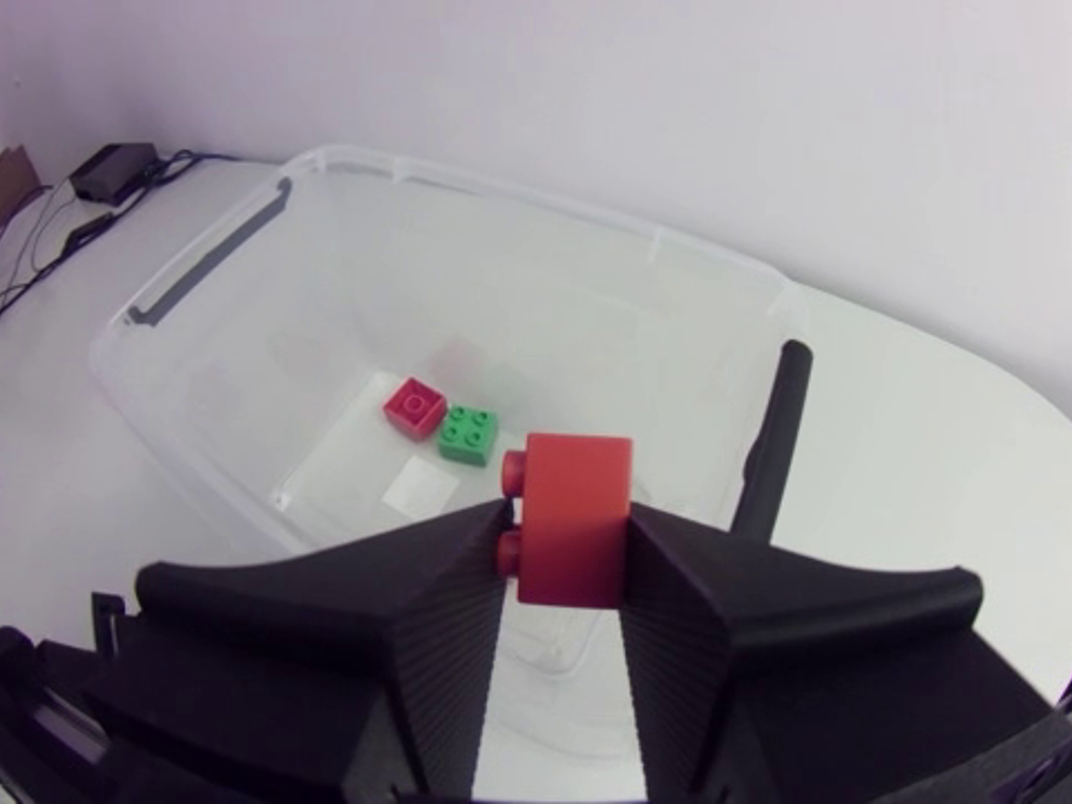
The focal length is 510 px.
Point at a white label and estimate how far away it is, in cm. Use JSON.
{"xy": [420, 490], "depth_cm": 31.8}
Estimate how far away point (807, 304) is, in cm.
44.2
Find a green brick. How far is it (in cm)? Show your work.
Location: (470, 425)
Opposite edges: (438, 429), (491, 440)
Span in the image = √((491 - 438)² + (440 - 429)²) = 54 px
Actual span ≈ 3.5 cm
Depth = focal length × actual span / span in the image = 510 × 3.5 / 54 = 33.1 cm
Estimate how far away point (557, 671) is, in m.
0.25
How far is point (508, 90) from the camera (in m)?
0.43
